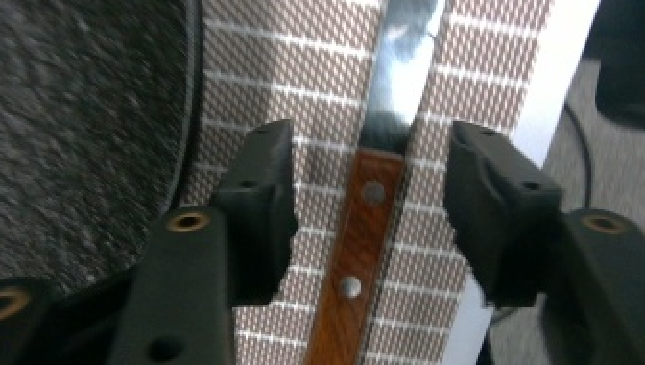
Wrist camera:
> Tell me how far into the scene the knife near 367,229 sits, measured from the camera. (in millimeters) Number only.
120
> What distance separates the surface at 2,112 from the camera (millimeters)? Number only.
106
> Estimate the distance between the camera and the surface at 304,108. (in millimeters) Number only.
111
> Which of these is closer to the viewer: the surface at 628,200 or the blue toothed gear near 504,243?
not in the image
